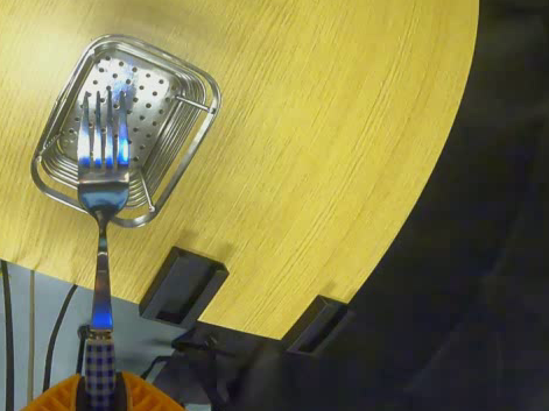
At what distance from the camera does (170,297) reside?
31.2 centimetres

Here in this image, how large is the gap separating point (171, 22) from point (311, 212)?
20.9 cm

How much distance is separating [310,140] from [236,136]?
0.06 m

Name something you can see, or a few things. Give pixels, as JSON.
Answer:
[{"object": "wire cutlery holder", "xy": [166, 83]}]

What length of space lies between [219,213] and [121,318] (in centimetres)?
101.4

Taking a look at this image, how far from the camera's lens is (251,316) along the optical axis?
0.37 m

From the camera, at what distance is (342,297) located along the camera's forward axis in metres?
0.40

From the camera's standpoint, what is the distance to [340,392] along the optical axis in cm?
77.8

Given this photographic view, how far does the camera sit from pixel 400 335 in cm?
72.7

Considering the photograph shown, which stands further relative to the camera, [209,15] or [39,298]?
[39,298]

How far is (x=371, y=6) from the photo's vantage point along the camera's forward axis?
0.30 metres

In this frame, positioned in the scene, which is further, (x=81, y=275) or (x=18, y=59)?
(x=81, y=275)

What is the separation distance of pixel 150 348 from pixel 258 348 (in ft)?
1.25

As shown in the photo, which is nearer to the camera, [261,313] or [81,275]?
[81,275]

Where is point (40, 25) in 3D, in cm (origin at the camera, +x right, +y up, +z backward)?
(-15.1, 15.8, -21.1)

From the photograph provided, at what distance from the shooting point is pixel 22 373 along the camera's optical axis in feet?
3.37

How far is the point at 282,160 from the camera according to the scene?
30.8cm

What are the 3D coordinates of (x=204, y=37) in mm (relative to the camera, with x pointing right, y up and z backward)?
(-39, 141, -255)
